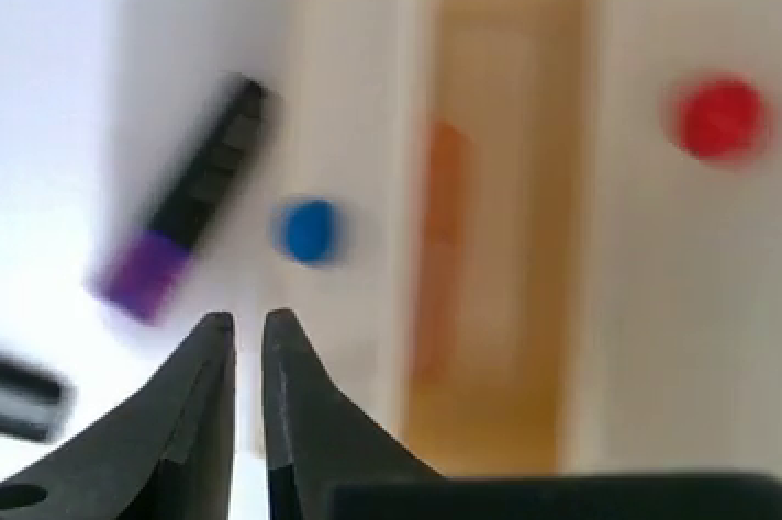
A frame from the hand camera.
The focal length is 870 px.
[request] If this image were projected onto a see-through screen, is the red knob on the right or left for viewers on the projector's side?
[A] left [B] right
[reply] B
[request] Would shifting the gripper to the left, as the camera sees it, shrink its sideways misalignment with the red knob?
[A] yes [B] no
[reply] B
